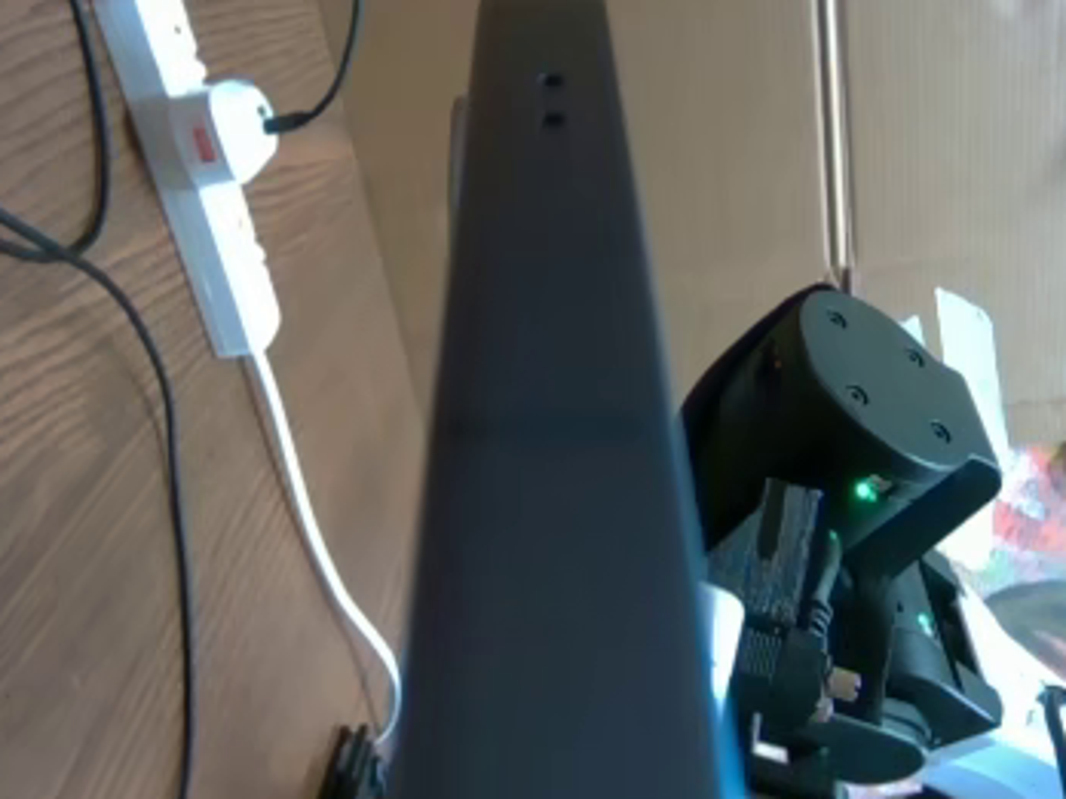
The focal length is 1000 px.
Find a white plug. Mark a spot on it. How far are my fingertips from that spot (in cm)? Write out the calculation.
Where the fingertips would meet: pixel (541, 770), depth ≈ 9.5 cm
White plug: pixel (197, 120), depth ≈ 50.9 cm
Forward = object depth - fingertip depth = 50.9 - 9.5 = 41.4 cm
Right of the fingertips ≈ -18.1 cm
Down from the fingertips ≈ -18.6 cm
Straight-line distance = √(forward² + right² + down²) = √(41.4² + (-18.1)² + (-18.6)²) = 48.9 cm
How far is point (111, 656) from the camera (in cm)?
44.0
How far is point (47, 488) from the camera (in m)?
0.41
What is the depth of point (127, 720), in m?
0.45
